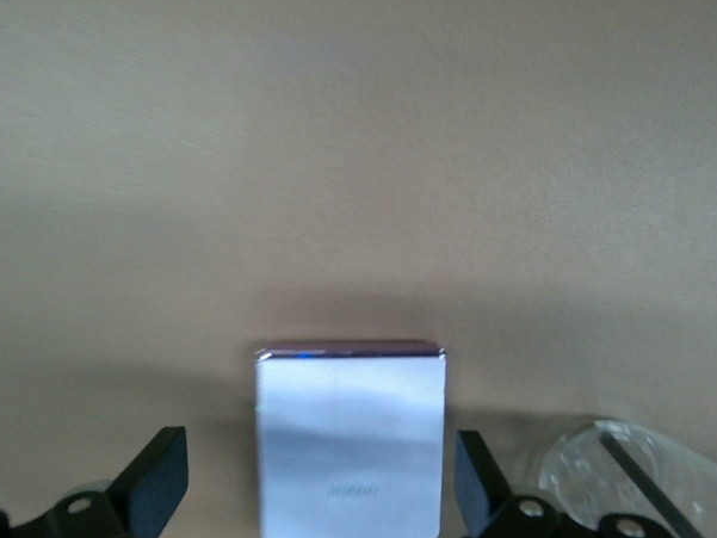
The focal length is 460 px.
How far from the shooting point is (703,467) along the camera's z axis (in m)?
0.206

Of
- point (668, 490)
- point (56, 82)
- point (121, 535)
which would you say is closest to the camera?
point (121, 535)

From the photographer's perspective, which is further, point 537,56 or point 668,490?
point 668,490

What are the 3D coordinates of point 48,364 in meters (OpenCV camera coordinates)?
(-0.129, 0.040, 0.189)

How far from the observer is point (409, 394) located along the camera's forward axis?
182 millimetres

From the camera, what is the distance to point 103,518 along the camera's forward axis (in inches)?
3.98

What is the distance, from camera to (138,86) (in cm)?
17.7

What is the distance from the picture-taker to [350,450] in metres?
0.183

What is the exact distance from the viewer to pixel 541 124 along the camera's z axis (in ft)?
0.607

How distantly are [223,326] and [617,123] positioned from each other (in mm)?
180

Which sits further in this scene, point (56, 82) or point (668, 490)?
point (668, 490)

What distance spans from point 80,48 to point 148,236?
2.96 inches

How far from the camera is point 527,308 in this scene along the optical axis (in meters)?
0.194

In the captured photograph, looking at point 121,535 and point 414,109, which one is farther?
point 414,109

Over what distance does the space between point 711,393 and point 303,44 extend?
0.747 feet

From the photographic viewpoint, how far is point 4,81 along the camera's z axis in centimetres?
17.5

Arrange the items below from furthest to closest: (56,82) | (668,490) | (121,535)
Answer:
(668,490) > (56,82) > (121,535)

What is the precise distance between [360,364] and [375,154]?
8.3 cm

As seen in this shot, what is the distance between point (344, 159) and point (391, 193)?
23 millimetres

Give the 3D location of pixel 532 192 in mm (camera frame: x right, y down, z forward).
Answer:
(71, -31, 188)

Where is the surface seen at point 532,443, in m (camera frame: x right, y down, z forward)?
(0.077, 0.077, 0.202)

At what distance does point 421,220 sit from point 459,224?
0.052ft

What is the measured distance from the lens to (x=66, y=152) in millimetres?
179
